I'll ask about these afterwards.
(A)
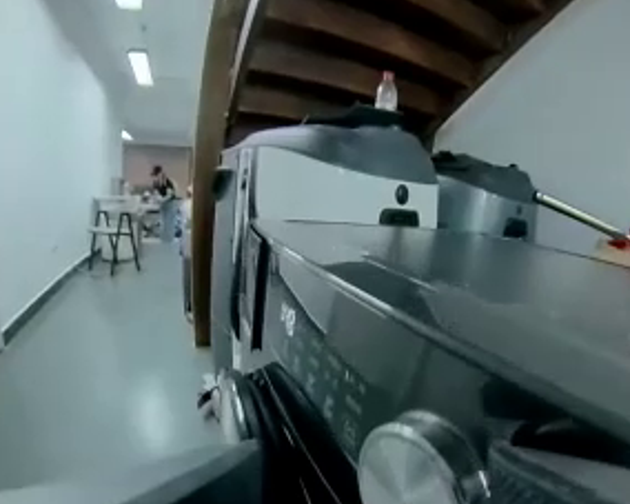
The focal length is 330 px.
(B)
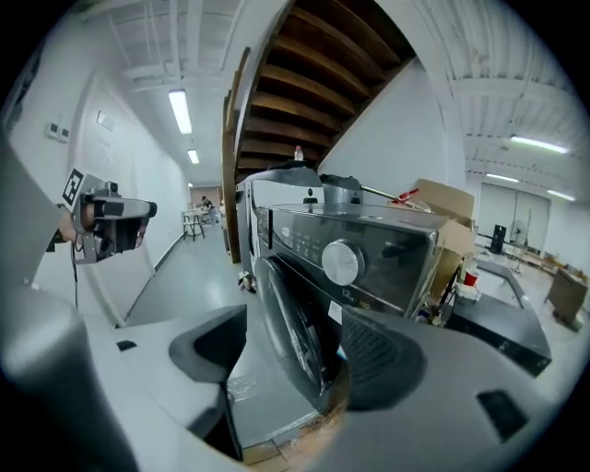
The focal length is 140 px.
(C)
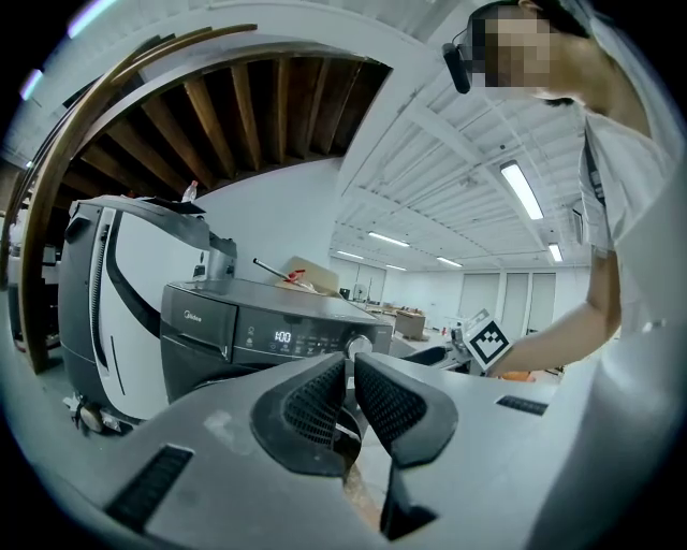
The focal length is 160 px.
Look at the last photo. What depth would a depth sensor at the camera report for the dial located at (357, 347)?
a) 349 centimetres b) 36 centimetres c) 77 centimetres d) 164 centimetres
b
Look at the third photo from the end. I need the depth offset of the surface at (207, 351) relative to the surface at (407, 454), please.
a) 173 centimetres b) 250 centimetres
a
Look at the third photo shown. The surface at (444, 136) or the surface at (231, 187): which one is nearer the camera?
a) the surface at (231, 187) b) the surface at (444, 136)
b
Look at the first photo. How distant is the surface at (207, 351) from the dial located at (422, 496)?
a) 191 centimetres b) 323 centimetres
a
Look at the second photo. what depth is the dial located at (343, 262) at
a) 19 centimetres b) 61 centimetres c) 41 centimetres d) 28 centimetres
a
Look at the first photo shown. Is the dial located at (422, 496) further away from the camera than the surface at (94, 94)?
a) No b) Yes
a
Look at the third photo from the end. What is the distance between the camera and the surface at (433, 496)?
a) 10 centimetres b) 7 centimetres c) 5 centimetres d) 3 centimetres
a
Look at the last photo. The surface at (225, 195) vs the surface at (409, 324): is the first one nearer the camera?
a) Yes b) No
a
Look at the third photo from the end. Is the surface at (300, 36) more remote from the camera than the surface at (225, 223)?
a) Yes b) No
a
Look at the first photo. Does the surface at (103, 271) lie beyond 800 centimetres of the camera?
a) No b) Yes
a
